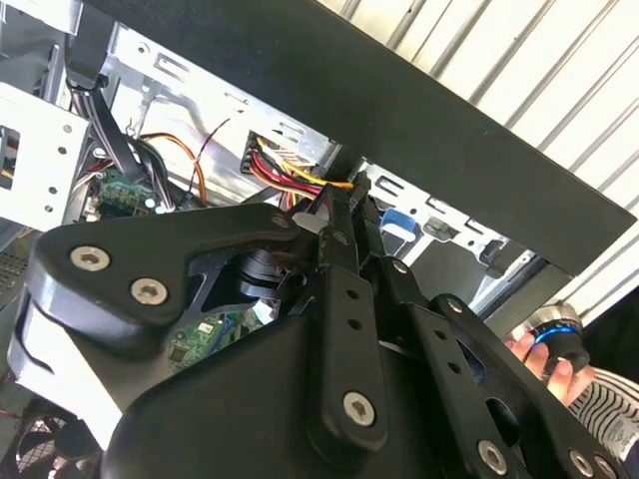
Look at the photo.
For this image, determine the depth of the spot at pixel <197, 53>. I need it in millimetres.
129
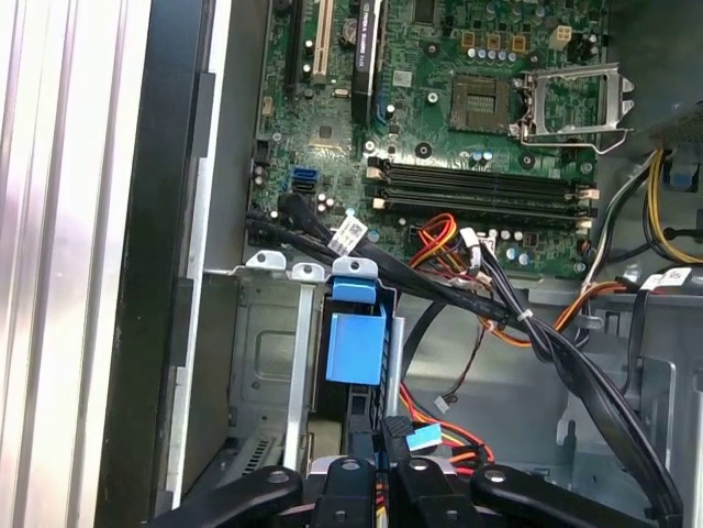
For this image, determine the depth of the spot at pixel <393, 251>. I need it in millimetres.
310
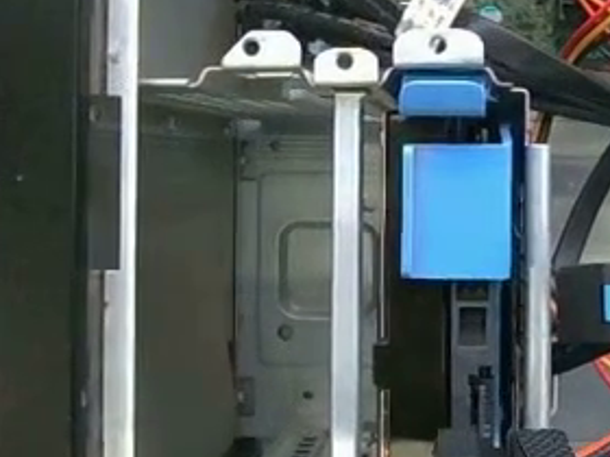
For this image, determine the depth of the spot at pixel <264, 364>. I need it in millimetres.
335
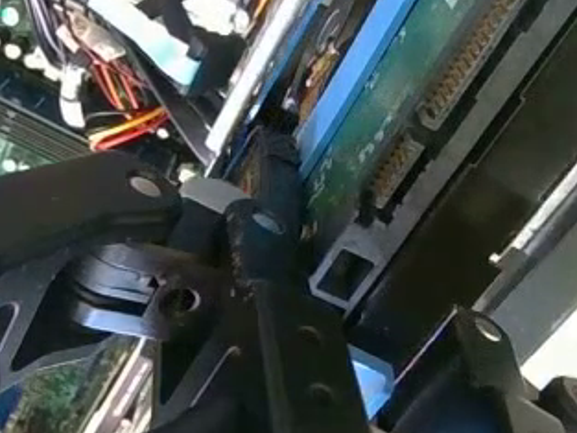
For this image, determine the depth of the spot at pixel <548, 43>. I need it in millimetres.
112
